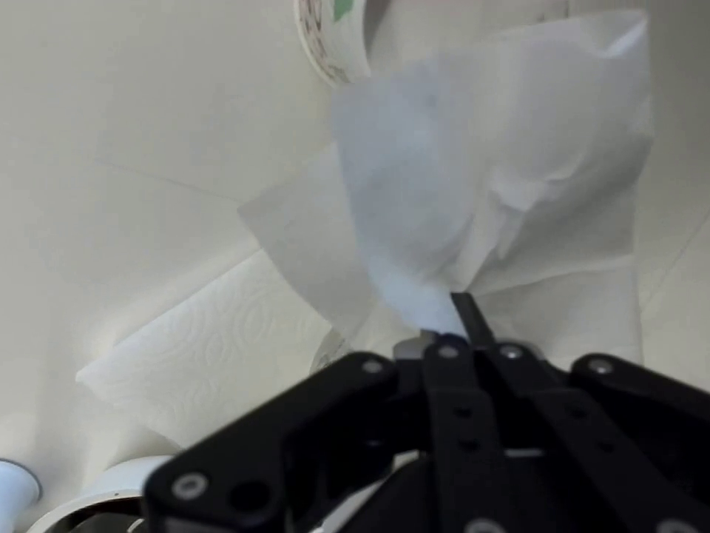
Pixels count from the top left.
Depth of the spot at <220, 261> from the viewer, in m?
0.296 metres

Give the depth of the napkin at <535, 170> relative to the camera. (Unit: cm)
15.5 centimetres

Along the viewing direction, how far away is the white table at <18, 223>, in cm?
27.2 centimetres

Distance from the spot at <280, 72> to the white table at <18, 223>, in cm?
15.3 centimetres

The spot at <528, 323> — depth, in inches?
6.7 inches

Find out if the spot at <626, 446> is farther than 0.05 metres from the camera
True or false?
true

